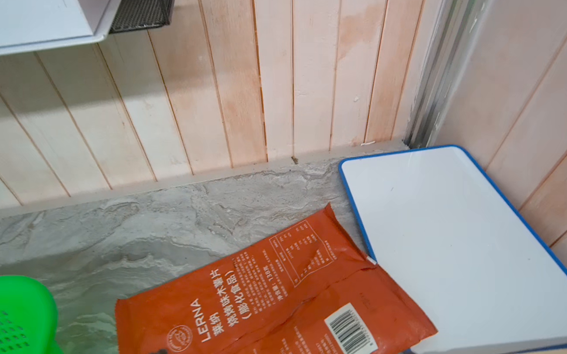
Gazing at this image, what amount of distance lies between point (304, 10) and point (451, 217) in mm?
319

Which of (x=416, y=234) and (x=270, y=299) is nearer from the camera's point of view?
(x=270, y=299)

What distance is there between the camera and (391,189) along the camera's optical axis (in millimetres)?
428

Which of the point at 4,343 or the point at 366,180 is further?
the point at 366,180

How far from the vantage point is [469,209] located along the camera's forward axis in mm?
395

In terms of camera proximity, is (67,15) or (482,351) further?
(482,351)

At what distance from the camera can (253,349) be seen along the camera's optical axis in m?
0.291

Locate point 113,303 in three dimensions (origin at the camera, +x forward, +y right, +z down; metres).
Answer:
(0.336, -0.200, 0.141)

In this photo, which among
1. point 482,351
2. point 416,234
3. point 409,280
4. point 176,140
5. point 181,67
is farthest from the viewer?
point 176,140

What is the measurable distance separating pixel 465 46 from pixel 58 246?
616mm

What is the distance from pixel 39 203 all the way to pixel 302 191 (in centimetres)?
41.6

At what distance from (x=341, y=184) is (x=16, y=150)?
49.4 centimetres

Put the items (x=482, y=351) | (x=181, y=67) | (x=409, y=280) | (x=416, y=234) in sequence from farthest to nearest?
(x=181, y=67), (x=416, y=234), (x=409, y=280), (x=482, y=351)

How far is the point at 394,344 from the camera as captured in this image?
0.264 metres

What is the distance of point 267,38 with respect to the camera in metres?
0.404

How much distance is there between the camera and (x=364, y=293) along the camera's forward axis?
0.982 ft

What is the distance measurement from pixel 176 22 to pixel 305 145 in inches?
9.92

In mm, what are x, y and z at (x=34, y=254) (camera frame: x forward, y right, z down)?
(388, -336, 99)

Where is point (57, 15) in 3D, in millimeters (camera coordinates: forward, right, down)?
(212, -157, -104)

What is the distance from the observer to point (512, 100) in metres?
0.380

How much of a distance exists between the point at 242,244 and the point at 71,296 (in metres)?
0.212

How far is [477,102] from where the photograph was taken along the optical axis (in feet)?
1.425

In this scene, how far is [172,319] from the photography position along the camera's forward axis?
30.8 cm
